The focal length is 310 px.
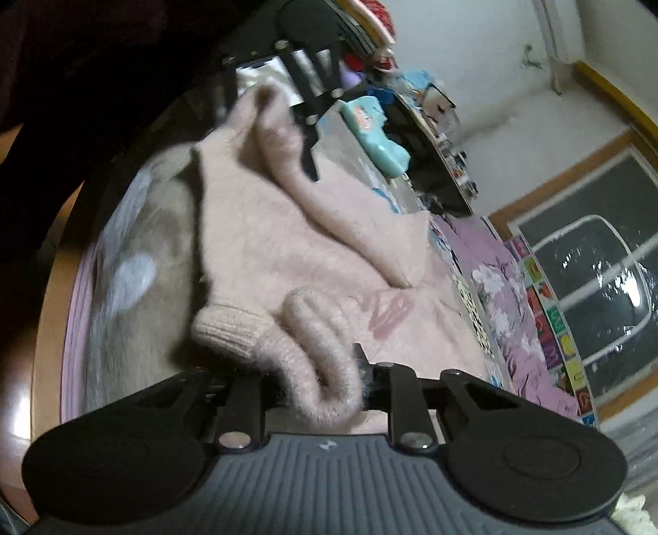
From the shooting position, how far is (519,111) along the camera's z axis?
1935 mm

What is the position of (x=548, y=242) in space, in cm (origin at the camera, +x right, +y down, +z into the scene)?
(138.8, -16.8, 160.0)

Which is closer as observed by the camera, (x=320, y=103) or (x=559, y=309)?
(x=320, y=103)

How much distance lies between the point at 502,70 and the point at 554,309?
1.691m

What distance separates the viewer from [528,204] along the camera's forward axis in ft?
5.790

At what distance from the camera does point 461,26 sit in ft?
4.495

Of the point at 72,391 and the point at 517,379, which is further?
the point at 517,379

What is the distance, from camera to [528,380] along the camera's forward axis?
3.837ft

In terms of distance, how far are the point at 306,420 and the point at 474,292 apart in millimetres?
1381

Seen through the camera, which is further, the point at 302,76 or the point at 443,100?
the point at 443,100

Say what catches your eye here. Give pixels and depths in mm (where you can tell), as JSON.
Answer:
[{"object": "cluttered dark shelf", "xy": [437, 154], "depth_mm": 1551}, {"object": "dark window", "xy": [599, 296]}, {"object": "sweater", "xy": [287, 245]}]

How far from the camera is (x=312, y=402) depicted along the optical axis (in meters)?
0.085

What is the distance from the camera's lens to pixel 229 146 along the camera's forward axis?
165 mm

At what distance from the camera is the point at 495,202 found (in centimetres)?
192.6

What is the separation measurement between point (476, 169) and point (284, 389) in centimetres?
242.2

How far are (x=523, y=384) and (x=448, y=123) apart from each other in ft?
5.926

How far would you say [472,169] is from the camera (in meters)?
2.100

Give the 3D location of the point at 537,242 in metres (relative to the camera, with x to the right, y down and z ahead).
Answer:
(1.337, -0.169, 1.658)
